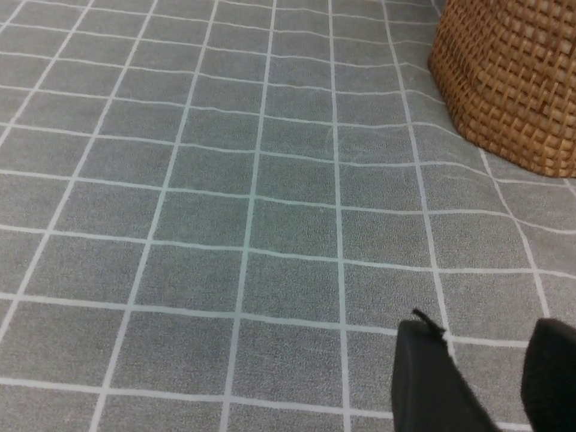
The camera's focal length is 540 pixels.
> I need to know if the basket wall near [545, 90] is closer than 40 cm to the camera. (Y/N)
Y
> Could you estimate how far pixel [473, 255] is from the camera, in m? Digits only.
0.274
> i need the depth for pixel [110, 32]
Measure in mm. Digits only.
385
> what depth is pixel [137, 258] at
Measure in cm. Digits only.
24.2
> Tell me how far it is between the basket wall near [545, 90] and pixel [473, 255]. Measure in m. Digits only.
0.109
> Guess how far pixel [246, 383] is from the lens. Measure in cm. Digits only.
20.6
